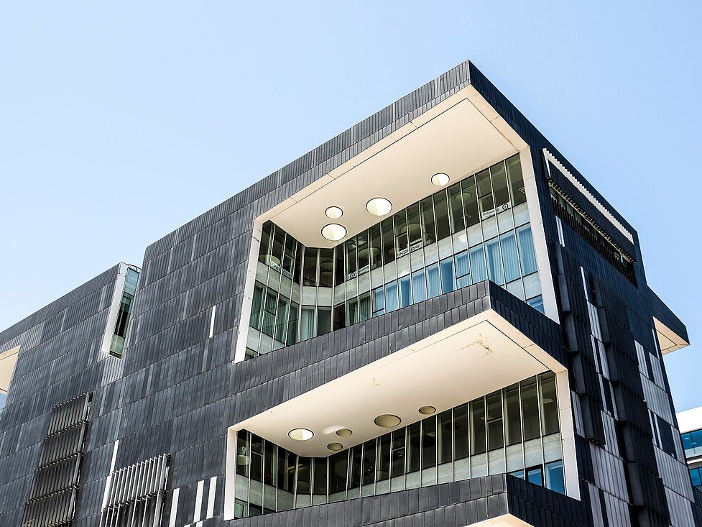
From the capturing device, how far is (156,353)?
113 ft

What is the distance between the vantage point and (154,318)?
117 feet

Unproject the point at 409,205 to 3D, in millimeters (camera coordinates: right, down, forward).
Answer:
(2710, -2676, 34821)

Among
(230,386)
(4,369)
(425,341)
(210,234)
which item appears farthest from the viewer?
(4,369)

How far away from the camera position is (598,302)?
30.2 m

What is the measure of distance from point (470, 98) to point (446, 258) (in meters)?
6.92

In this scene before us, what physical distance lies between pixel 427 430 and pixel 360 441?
126 inches

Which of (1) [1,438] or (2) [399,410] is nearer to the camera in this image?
(2) [399,410]

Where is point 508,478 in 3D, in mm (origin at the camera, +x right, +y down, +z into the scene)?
(4484, 6120, 21260)

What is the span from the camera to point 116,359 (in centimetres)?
3621

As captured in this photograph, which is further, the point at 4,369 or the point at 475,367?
the point at 4,369

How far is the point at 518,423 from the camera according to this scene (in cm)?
2638

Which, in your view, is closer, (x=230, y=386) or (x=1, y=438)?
(x=230, y=386)

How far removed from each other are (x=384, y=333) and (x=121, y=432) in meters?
13.8

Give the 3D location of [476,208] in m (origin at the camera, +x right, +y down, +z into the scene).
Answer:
(5.43, -2.39, 32.22)

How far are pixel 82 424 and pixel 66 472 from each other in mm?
2245

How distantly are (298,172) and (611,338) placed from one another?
50.4 feet

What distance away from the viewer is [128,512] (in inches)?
1188

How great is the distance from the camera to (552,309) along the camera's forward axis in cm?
2757

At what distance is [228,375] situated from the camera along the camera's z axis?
30626mm

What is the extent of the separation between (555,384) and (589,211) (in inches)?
430

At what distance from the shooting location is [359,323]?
27672 mm

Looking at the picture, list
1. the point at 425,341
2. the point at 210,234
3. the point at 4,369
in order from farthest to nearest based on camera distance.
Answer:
the point at 4,369, the point at 210,234, the point at 425,341
